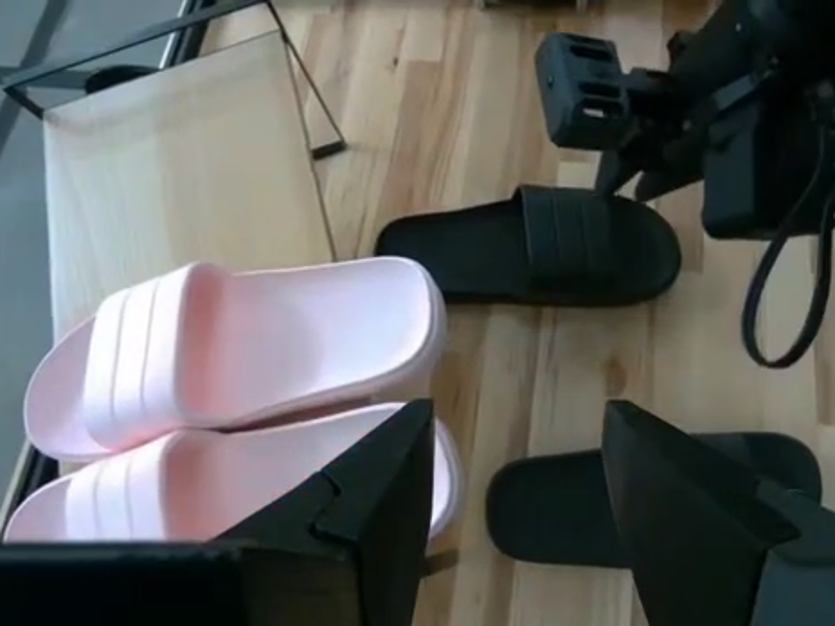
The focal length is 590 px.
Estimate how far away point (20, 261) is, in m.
1.700
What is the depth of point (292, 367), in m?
0.334
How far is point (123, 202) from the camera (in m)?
0.420
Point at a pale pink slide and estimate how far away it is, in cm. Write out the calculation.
Position in the image: (215, 349)
Edges: (28, 387), (439, 298)
Apparent size = √((439 - 28)² + (387 - 298)²) = 421 px
Physical size ≈ 25.3 cm
Distance from the camera = focal length · physical size / apparent size = 590 · 25.3 / 421 = 35.5 cm
